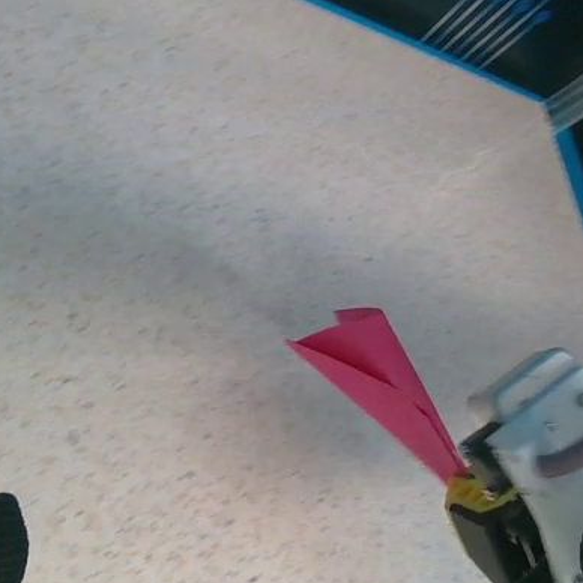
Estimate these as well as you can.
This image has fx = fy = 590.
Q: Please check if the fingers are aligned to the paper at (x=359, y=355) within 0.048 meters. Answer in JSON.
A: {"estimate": false}
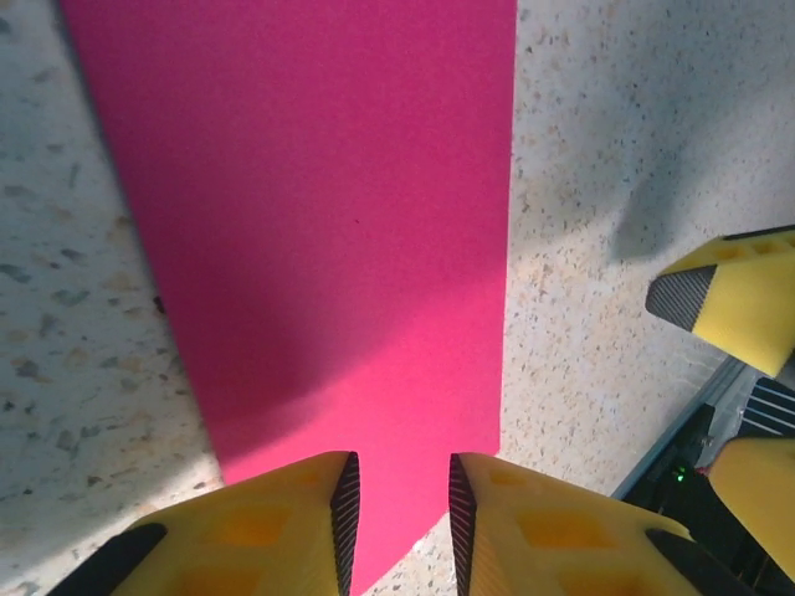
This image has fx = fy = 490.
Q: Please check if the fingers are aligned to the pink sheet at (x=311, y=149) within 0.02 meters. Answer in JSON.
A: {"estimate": false}
